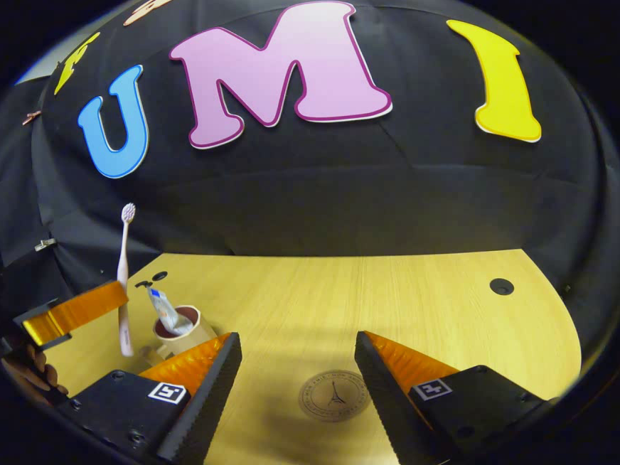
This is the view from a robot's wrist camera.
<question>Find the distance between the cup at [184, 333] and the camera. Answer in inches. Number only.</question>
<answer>9.4</answer>
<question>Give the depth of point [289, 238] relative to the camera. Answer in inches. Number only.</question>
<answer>19.9</answer>
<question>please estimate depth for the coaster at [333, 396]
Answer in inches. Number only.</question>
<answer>8.0</answer>
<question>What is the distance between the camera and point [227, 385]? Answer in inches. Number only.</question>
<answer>3.7</answer>
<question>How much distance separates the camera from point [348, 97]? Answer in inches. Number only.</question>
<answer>11.7</answer>
